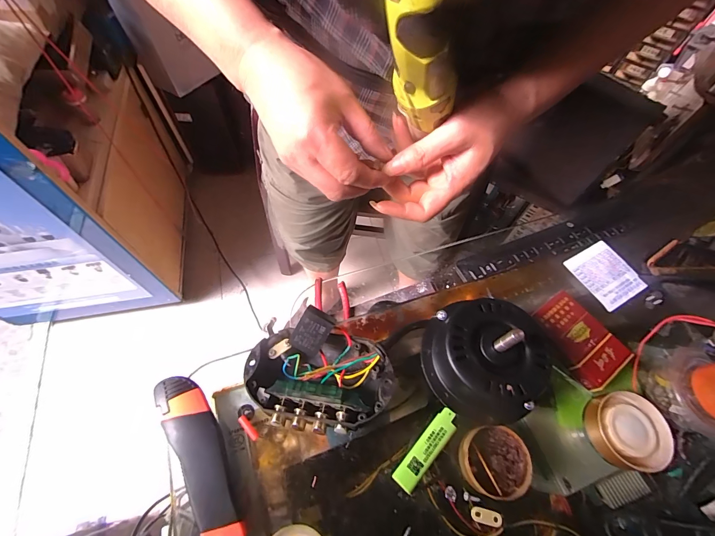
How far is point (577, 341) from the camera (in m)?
0.329
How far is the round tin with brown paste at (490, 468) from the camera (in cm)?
28.8
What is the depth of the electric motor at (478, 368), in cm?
27.8
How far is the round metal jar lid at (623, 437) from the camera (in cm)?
30.3
